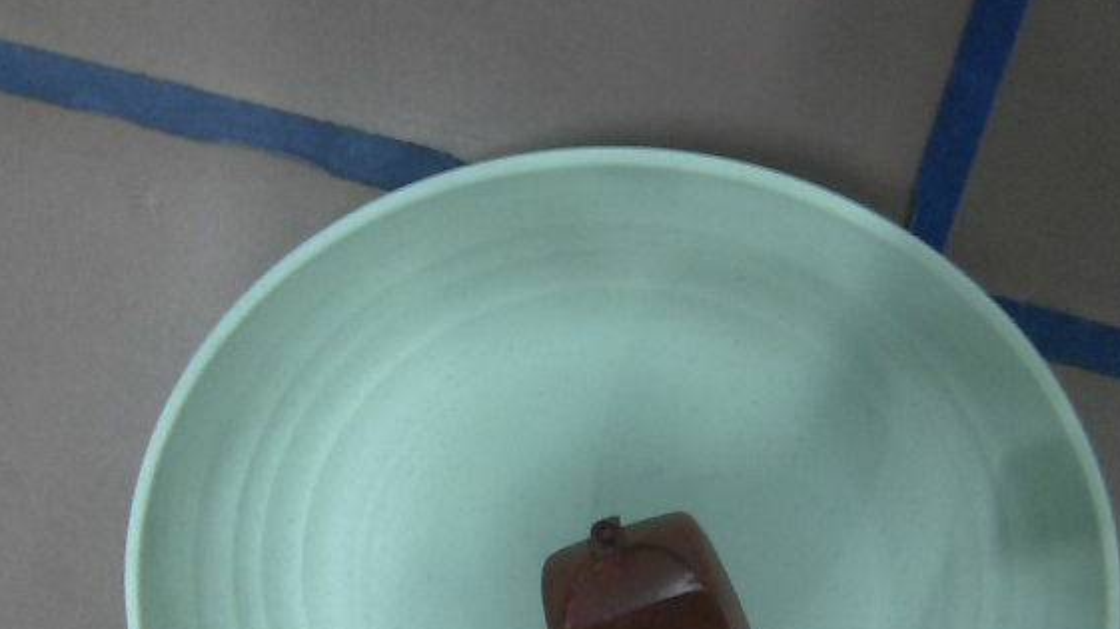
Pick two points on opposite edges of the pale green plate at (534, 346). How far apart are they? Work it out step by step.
Physical size ≈ 18.8 cm
Edges: (130, 532), (1113, 532)
Size in the image = 1113 - 130 = 983 px
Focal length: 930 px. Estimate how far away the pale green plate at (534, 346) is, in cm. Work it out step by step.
Distance from the camera = focal length × physical size / size in the image = 930 × 18.8 / 983 = 17.8 cm
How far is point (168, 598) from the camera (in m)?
0.191
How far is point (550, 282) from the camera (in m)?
0.180
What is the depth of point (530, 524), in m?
0.201
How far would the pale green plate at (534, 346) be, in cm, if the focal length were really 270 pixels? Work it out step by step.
Distance from the camera = focal length × physical size / size in the image = 270 × 18.8 / 983 = 5.2 cm
